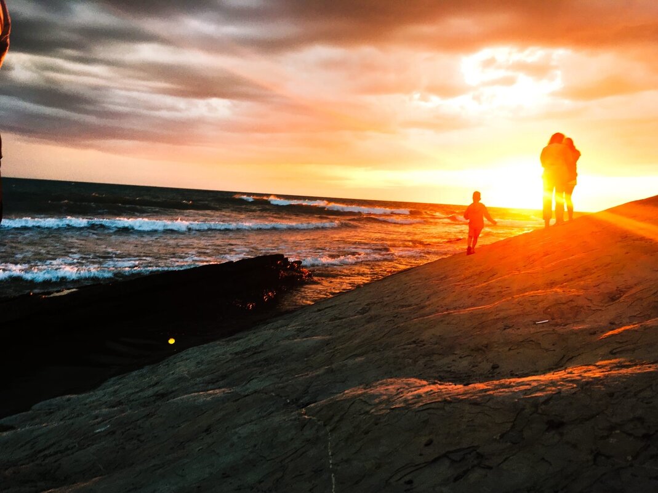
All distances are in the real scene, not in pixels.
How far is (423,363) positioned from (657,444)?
1.79 m

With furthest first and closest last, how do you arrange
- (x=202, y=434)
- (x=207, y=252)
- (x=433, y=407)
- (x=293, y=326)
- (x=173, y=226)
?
(x=173, y=226) → (x=207, y=252) → (x=293, y=326) → (x=202, y=434) → (x=433, y=407)

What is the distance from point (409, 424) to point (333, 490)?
600 millimetres

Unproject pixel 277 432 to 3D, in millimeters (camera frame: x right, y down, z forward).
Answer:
(-359, 1291, 3027)

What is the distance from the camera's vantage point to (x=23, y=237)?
22234 mm

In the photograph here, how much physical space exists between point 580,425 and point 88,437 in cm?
406

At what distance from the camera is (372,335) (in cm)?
507

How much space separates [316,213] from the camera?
56.5 m

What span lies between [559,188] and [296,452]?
32.9 ft

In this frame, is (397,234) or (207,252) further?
(397,234)

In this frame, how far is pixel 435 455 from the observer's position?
7.61 ft

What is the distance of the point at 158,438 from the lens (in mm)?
3600

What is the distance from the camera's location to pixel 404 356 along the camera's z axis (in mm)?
3908

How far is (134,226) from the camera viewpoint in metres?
30.0

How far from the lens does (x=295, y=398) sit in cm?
356

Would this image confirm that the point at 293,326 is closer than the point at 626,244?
No

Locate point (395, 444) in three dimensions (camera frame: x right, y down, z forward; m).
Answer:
(0.38, 1.13, 2.50)

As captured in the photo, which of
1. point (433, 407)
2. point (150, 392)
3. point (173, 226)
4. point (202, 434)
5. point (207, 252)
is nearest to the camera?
point (433, 407)

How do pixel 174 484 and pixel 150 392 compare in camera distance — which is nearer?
pixel 174 484

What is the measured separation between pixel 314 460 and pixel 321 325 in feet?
12.8

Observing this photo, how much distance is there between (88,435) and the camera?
13.4 ft

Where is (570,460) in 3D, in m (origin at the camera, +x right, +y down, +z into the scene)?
(1.14, 1.01, 2.06)

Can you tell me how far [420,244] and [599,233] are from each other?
18.8 metres
